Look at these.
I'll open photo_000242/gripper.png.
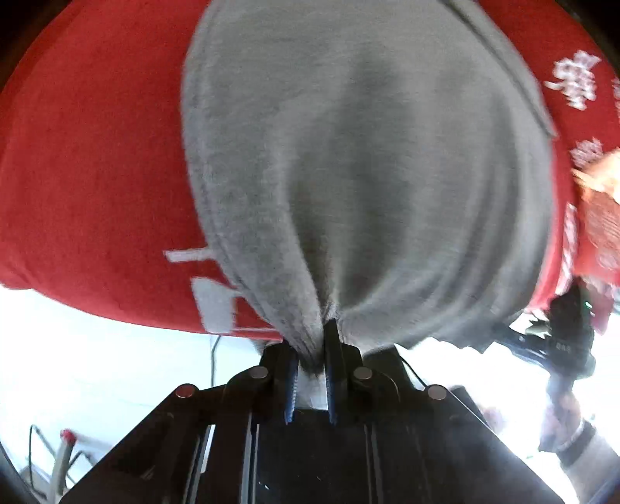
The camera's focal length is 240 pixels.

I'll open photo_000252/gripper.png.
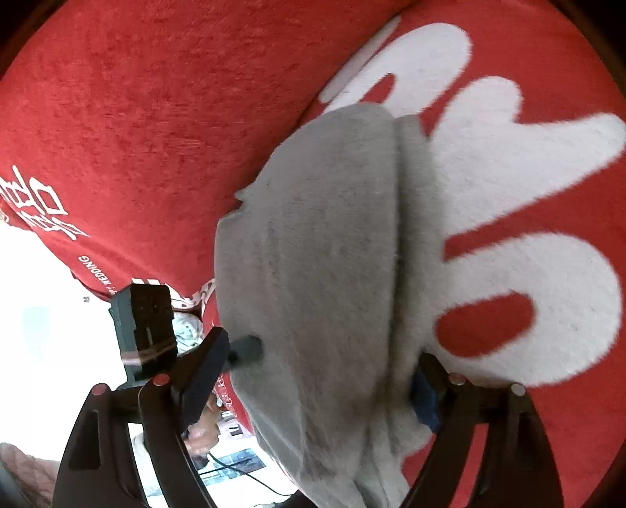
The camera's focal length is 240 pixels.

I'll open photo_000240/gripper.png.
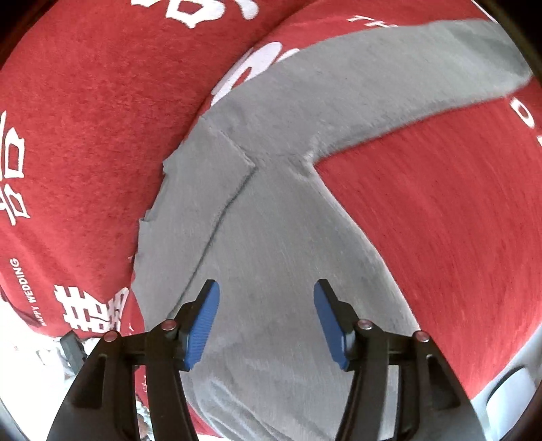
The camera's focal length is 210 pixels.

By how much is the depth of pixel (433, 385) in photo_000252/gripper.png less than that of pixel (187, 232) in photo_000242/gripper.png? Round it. 1in.
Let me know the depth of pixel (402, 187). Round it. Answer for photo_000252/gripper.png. 4in.
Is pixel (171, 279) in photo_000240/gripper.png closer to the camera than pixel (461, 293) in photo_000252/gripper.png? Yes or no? No.
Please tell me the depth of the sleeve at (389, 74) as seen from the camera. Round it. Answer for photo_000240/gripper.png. 4in.
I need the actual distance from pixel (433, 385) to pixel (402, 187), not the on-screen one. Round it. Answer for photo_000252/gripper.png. 3in.
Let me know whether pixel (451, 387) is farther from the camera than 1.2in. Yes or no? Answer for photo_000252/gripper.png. Yes.
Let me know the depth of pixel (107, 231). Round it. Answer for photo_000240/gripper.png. 15in.
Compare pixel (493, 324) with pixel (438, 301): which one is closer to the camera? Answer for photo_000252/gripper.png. Pixel (493, 324).
